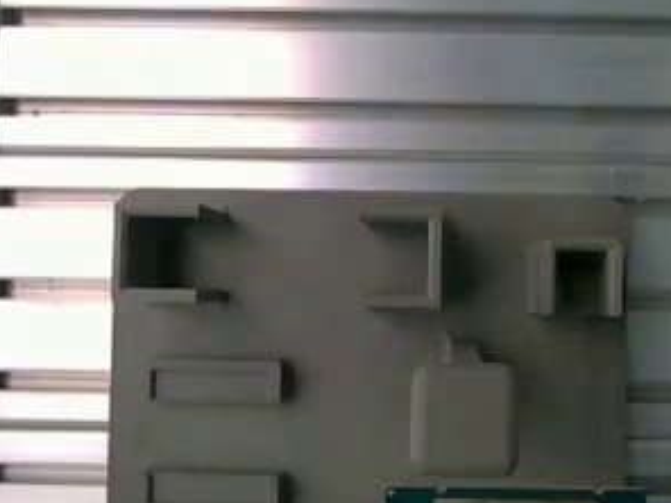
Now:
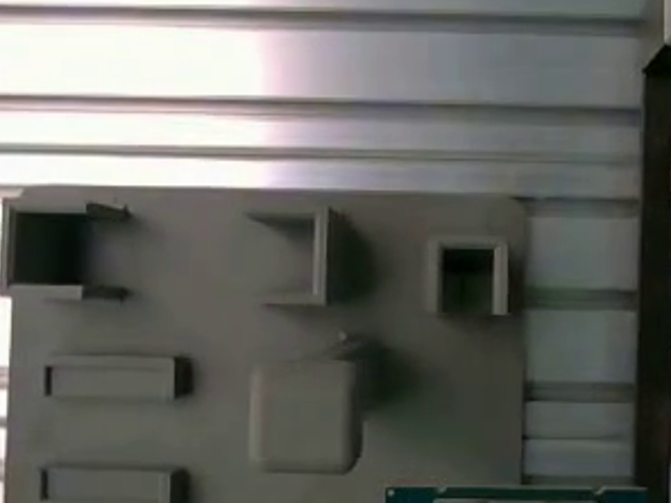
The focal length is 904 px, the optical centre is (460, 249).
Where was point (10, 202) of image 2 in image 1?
[120, 206]
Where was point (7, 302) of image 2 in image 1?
[109, 306]
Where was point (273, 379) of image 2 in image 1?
[435, 383]
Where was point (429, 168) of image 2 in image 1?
[529, 170]
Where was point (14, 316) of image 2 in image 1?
[116, 319]
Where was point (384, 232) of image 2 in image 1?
[487, 234]
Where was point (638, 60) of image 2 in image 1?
out of view
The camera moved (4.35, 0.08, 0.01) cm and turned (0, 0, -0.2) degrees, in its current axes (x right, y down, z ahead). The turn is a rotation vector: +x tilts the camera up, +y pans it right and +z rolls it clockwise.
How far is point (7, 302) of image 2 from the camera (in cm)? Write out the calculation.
Match in image 1: (109, 306)
Lens distortion: small
With the camera's turn undone = (109, 306) rotated by (0, 0, 0.2) degrees = (109, 305)
Disparity in x = 109 - 7 = 102 px
Pixels from centre = 109 - 460 = -351 px
Depth = (focal length * move right - pixels from centre * move ahead) / disparity = (904 * 4.35 - (-351) * 0.01) / 102 = (3932.4 - (-3.51)) / 102 = 3935.91 / 102 = 38.6 cm
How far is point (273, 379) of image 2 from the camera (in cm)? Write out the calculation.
Match in image 1: (435, 383)
Lens distortion: small
With the camera's turn undone = (435, 383) rotated by (0, 0, 0.2) degrees = (435, 383)
Disparity in x = 435 - 273 = 162 px
Pixels from centre = 435 - 460 = -25 px
Depth = (focal length * move right - pixels from centre * move ahead) / disparity = (904 * 4.35 - (-25) * 0.01) / 162 = (3932.4 - (-0.25)) / 162 = 3932.65 / 162 = 24.3 cm
